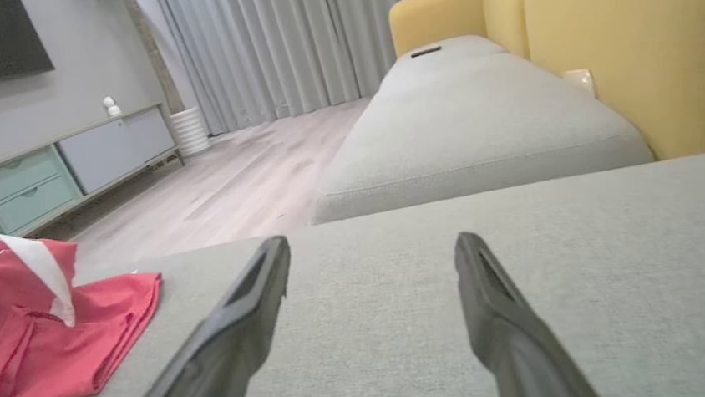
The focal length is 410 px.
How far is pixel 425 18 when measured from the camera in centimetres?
274.3

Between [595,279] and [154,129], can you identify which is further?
[154,129]

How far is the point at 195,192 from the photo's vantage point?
238.3cm

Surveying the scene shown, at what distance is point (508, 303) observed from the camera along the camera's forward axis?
0.266 feet

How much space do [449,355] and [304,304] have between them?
0.13 meters

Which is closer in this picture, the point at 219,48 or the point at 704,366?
the point at 704,366

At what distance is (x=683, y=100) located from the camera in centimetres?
53.6

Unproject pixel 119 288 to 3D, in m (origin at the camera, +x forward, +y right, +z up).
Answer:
(0.443, -0.250, -0.097)

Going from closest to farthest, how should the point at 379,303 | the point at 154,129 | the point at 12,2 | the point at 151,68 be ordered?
the point at 379,303 < the point at 12,2 < the point at 154,129 < the point at 151,68

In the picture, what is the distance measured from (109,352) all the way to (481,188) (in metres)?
0.52

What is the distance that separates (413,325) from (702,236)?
209 mm

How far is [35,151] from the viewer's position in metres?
2.12

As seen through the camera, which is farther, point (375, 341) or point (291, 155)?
point (291, 155)

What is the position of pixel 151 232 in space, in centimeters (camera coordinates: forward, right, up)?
(193.3, -93.2, -16.1)

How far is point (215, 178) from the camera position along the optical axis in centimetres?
256.9

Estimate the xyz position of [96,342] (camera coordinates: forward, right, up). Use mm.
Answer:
(366, -228, -128)

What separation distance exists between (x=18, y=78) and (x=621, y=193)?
3035 mm

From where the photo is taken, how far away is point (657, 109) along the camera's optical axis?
23.39 inches

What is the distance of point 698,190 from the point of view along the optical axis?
12.83 inches

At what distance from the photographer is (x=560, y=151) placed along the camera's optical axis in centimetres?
60.8

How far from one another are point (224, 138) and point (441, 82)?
3.19m

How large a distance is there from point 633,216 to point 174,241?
1.72 metres

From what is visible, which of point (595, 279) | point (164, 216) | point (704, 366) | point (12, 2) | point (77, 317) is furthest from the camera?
point (12, 2)
